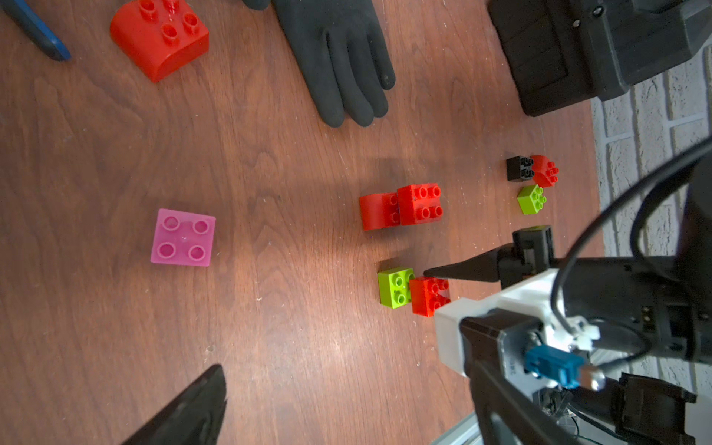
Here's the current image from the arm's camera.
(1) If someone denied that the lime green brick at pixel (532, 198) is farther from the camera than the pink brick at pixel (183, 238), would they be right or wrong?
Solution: wrong
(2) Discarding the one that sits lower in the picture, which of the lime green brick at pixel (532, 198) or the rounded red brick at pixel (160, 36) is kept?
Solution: the rounded red brick
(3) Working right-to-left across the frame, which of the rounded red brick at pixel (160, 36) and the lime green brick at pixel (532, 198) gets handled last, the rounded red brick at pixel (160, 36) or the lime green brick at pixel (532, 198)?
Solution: the rounded red brick
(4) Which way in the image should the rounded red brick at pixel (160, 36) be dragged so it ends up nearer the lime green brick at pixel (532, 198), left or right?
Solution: right
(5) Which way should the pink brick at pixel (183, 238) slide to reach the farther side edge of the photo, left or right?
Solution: right
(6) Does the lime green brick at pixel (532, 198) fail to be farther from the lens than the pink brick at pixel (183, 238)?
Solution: no
